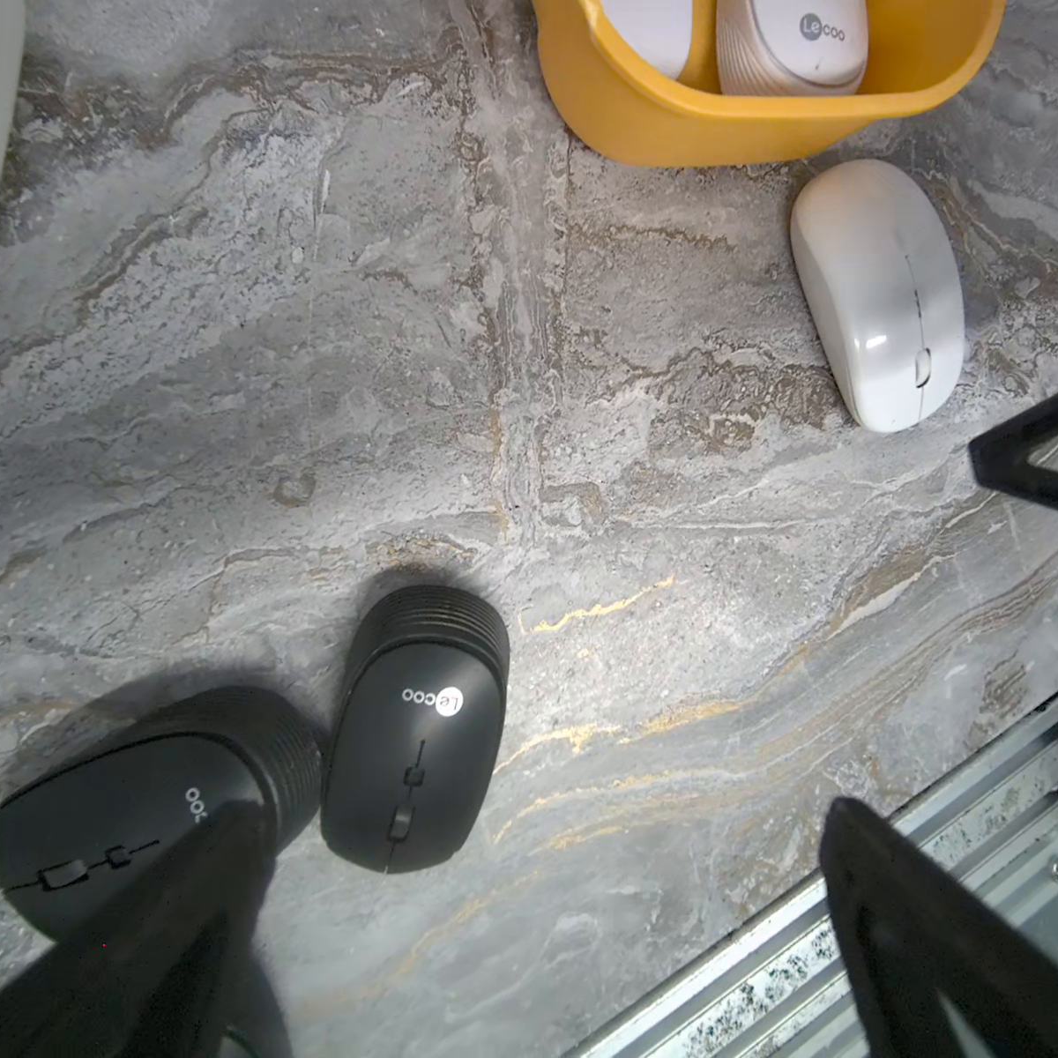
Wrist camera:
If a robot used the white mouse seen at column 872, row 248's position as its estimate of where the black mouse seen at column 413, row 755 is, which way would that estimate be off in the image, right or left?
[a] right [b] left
[a] right
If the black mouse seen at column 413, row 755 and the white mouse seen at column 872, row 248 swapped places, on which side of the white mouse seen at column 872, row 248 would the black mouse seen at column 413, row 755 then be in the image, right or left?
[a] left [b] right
[b] right
